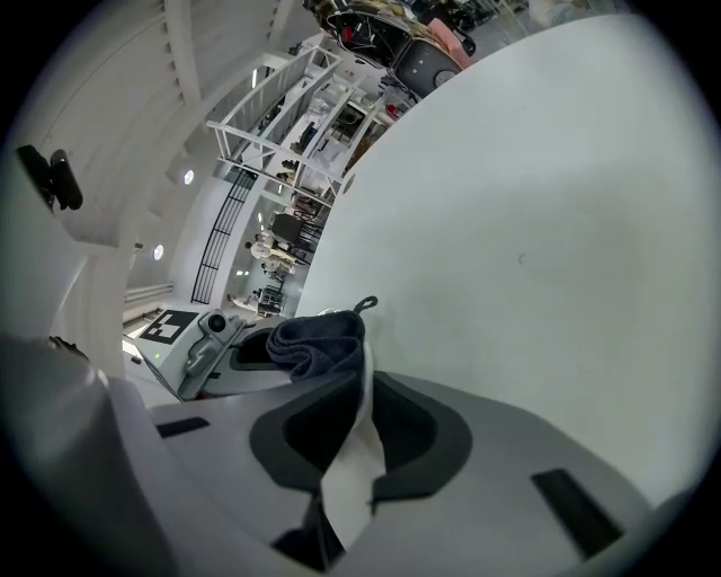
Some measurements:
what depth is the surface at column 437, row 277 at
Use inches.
4.7 inches
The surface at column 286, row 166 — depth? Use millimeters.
1566 millimeters
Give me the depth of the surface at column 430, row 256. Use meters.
0.131 meters
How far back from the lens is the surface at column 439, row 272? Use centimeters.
12.0 centimeters
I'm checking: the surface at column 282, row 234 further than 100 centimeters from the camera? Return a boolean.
True
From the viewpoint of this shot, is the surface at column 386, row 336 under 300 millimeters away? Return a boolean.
True
